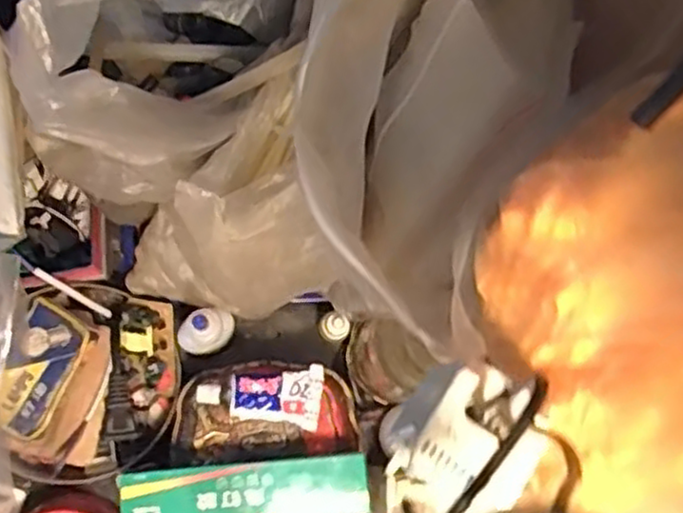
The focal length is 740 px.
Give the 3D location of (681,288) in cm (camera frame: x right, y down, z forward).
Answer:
(9.3, 0.9, 21.2)

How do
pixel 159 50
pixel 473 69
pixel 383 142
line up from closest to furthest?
pixel 473 69, pixel 383 142, pixel 159 50

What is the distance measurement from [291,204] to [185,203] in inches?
1.83

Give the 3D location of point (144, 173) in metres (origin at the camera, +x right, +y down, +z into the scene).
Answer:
(-0.108, -0.045, 0.401)

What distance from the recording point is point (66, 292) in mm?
484

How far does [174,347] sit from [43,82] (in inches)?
9.67

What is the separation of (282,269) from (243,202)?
0.191 feet

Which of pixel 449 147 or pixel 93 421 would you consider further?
pixel 93 421

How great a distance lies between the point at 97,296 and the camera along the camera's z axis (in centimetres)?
49.8

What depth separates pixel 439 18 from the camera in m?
0.309

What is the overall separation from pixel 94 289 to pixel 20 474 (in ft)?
0.429

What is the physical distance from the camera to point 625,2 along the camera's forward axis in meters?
0.277

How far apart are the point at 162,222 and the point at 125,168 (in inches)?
2.04

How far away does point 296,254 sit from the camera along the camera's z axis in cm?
36.9

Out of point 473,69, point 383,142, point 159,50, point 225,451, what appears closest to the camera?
point 473,69

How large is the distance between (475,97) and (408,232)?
0.092 m

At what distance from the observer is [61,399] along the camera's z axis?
0.462 metres

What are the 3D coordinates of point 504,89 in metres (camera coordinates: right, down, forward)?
(0.063, -0.064, 0.292)

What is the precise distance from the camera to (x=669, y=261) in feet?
0.688

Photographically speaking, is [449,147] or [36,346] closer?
[449,147]

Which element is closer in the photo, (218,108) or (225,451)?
(218,108)

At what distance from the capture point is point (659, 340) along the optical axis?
0.214 meters

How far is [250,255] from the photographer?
0.341m
